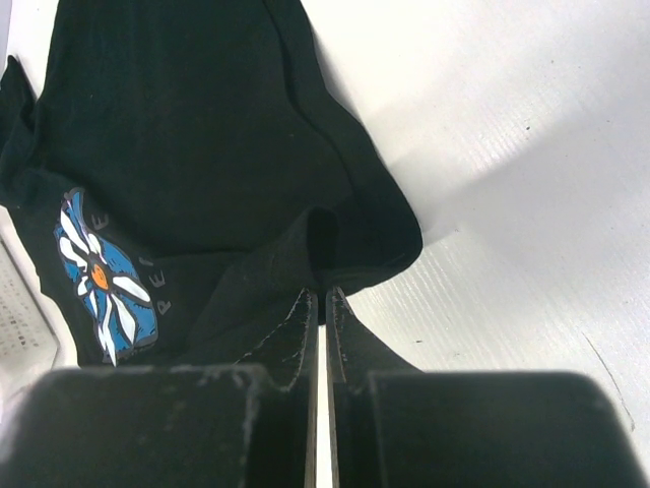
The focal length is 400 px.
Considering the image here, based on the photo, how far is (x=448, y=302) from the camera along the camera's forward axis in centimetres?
21.7

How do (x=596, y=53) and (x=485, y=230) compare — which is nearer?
(x=596, y=53)

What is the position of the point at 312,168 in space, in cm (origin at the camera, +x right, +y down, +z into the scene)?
(-0.9, -5.0, 24.5)

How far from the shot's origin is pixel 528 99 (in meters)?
0.17

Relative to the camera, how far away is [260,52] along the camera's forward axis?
24.4 cm

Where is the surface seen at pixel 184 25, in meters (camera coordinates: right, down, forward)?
(-0.101, -0.158, 0.278)

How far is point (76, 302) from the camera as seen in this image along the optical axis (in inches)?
22.54

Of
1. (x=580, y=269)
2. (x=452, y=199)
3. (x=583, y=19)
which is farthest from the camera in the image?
(x=452, y=199)

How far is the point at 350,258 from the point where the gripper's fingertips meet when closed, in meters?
0.08

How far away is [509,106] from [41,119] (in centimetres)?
49.5

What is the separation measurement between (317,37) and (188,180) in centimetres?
15.8

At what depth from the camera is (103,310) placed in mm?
518

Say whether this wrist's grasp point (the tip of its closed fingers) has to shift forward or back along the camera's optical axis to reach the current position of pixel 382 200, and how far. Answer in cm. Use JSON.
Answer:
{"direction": "forward", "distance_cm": 7.6}

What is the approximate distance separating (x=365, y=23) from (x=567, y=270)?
15.6 cm

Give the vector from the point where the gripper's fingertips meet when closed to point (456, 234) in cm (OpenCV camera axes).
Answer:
(6.9, -2.5, 5.5)

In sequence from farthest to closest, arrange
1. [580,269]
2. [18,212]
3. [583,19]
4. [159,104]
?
[18,212] > [159,104] > [580,269] > [583,19]

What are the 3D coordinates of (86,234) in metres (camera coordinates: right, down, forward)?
(-0.280, -0.018, 0.459)

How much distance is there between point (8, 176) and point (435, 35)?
568 millimetres

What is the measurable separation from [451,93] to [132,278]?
385 millimetres

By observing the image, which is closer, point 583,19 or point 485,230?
point 583,19

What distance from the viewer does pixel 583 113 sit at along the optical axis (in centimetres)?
15.8

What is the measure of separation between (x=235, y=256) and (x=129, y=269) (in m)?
0.19

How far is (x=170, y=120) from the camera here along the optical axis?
31.6 cm

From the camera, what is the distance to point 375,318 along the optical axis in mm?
251

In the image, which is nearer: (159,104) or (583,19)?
(583,19)

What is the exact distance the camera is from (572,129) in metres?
0.16

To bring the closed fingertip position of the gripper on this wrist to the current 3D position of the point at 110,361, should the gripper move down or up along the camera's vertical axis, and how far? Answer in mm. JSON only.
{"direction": "down", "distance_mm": 135}
